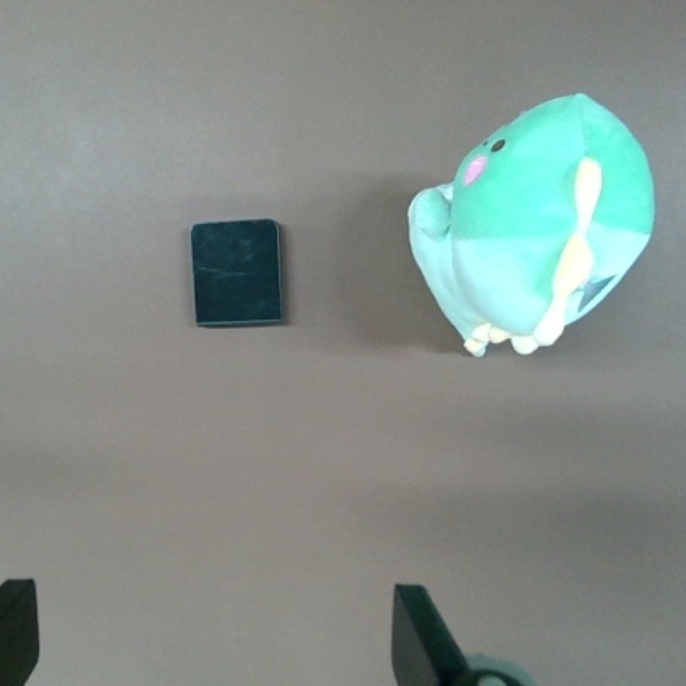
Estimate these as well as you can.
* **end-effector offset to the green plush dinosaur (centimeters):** right by 15, up by 12, forward by 16
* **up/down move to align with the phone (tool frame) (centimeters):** up by 11
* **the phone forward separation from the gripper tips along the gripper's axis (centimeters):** 34
